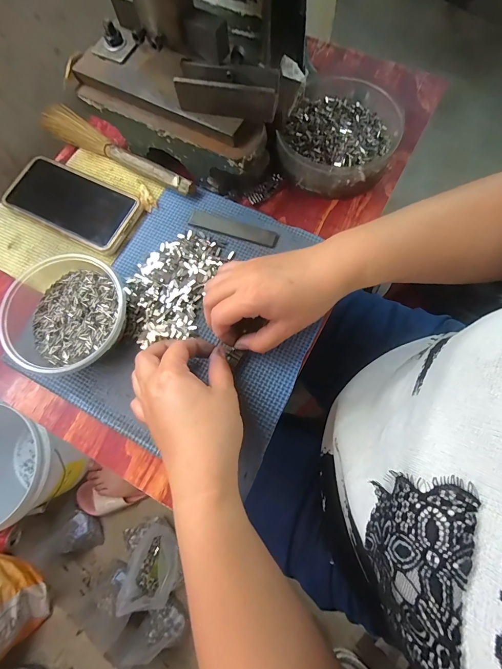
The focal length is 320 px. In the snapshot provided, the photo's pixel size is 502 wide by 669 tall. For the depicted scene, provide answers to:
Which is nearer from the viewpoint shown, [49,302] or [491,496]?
[491,496]

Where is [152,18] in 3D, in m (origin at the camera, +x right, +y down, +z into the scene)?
(-0.082, -0.261, 0.262)

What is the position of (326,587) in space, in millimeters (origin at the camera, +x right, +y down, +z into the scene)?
(96, 321, 403)

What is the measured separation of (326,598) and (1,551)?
2.351ft

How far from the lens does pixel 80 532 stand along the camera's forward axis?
811mm

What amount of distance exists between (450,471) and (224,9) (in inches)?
17.92

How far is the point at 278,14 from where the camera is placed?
1.094 feet

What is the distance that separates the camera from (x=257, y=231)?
1.151 feet

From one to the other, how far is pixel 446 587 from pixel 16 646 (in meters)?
0.915

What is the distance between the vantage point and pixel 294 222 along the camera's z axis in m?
0.366

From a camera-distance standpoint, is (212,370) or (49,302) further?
(49,302)

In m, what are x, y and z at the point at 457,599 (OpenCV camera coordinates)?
(0.091, 0.117, 0.140)

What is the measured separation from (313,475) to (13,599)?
0.676 m

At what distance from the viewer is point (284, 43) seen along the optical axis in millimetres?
356

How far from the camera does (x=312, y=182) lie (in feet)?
1.183

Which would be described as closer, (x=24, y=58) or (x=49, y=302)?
(x=49, y=302)

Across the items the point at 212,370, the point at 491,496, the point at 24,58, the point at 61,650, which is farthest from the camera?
the point at 61,650

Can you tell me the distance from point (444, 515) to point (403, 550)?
3.1 centimetres

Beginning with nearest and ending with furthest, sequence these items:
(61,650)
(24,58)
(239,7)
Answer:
(239,7) → (24,58) → (61,650)

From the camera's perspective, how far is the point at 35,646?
0.665m

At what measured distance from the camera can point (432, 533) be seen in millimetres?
162

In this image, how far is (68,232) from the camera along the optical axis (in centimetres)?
35.4

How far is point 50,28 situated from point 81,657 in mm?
1146
